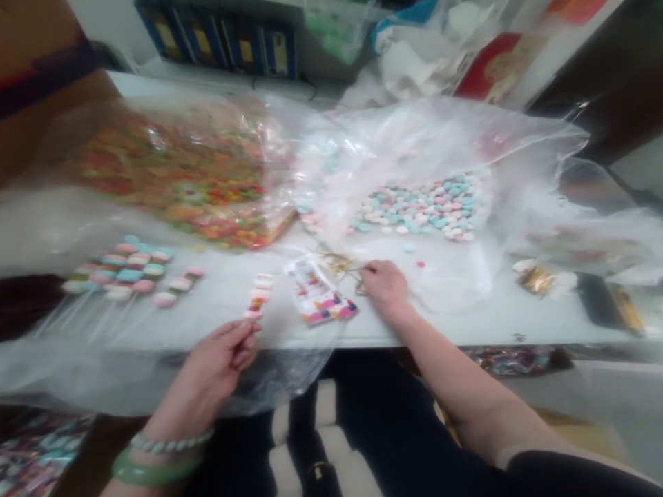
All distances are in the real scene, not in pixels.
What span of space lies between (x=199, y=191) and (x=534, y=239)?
2.648 feet

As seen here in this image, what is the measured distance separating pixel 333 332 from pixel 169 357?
0.23 meters

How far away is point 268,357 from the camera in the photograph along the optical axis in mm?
345

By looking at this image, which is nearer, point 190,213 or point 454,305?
point 454,305

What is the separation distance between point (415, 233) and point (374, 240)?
0.11 metres

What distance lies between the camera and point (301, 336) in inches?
14.49

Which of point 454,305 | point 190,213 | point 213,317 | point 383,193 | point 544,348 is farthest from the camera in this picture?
point 544,348

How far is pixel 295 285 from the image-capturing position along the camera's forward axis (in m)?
0.41

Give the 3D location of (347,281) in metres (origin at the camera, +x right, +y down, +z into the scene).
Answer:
(0.033, 0.087, 0.435)

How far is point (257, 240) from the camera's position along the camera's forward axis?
456 millimetres

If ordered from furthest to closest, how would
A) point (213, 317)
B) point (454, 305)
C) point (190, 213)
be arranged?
point (190, 213) > point (454, 305) > point (213, 317)

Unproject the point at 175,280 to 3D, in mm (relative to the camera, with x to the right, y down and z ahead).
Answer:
(-264, 73, 390)

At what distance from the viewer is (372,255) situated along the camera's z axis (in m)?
0.48

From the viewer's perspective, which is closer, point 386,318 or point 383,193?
point 386,318

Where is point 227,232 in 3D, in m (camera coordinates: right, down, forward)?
(-0.201, -0.042, 0.445)

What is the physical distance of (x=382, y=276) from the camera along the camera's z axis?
0.38 metres

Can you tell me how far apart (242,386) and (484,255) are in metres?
0.59

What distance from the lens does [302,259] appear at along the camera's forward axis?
44.9cm

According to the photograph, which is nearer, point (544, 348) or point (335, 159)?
point (335, 159)

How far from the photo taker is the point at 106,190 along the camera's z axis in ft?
1.52

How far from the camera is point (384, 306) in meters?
0.36

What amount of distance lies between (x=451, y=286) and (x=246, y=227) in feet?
1.47

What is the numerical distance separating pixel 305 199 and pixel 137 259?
1.097 ft
